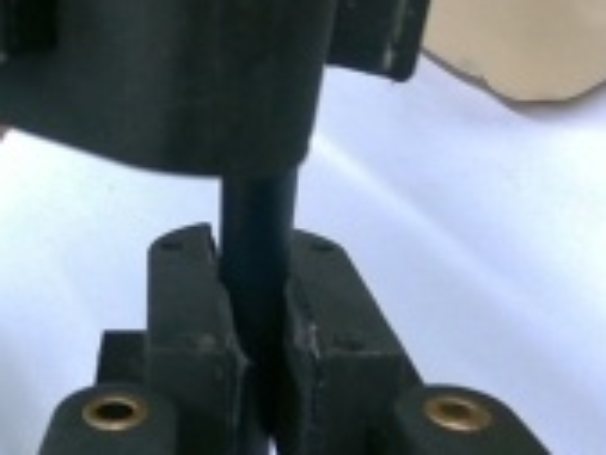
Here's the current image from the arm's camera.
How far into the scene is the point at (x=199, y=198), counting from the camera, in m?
I'd say 0.262 m.

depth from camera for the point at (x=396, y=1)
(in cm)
It's roughly 6.8 cm from the lens.

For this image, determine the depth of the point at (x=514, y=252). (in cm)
Somewhere near 22.6 cm.

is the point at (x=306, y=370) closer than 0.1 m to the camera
Yes.

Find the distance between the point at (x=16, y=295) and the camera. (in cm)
It's about 24.8 cm away.

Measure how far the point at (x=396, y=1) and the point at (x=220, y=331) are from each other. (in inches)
I get 1.4 in.

